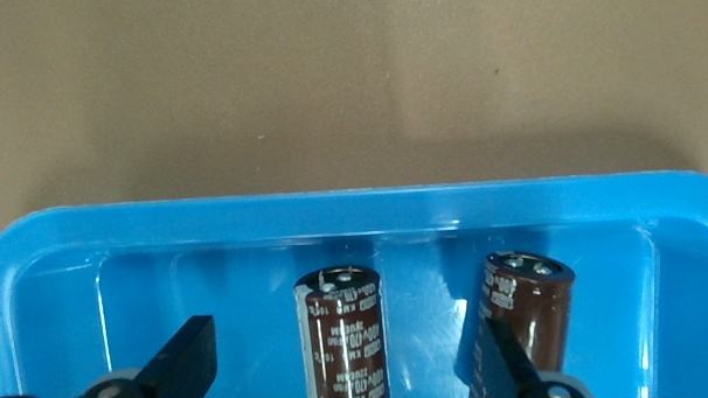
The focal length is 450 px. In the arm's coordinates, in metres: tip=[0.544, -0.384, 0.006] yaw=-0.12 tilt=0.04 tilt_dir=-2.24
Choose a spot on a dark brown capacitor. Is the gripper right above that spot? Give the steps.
Dark brown capacitor: pixel (339, 299)
Spot straight below the gripper: (349, 341)
Gap right in the picture: about -0.001 m
Gap up in the picture: about 0.023 m
Picture right, in the arm's axes = (cos(yaw), sin(yaw)) = (cos(-0.12), sin(-0.12)) = (0.993, -0.120)
Picture up, in the arm's axes = (-sin(yaw), cos(yaw)) = (0.120, 0.993)
Move = gap right * picture right + gap up * picture up = -0.001 * (0.993, -0.120) + 0.023 * (0.120, 0.993) = (0.002, 0.023) m
Target = tip + move = (0.544, -0.384) + (0.002, 0.023) = (0.546, -0.361) m
Length of the move = sqrt(0.002^2 + 0.023^2) = 0.023 m
Lined up (within 0.02 m)? 0.023 >= 0.02, so no
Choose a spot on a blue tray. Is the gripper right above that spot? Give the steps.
Blue tray: pixel (102, 281)
Spot straight below the gripper: (349, 341)
Gap right in the picture: about -0.097 m
Gap up in the picture: about 0.020 m
Picture right, in the arm's axes = (cos(yaw), sin(yaw)) = (cos(-0.12), sin(-0.12)) = (0.993, -0.120)
Picture up, in the arm's axes = (-sin(yaw), cos(yaw)) = (0.120, 0.993)
Move = gap right * picture right + gap up * picture up = -0.097 * (0.993, -0.120) + 0.020 * (0.120, 0.993) = (-0.094, 0.032) m
Target = tip + move = (0.544, -0.384) + (-0.094, 0.032) = (0.450, -0.352) m
Length of the move = sqrt((-0.094)^2 + 0.032^2) = 0.099 m
Lined up (within 0.02 m)? 0.099 >= 0.02, so no
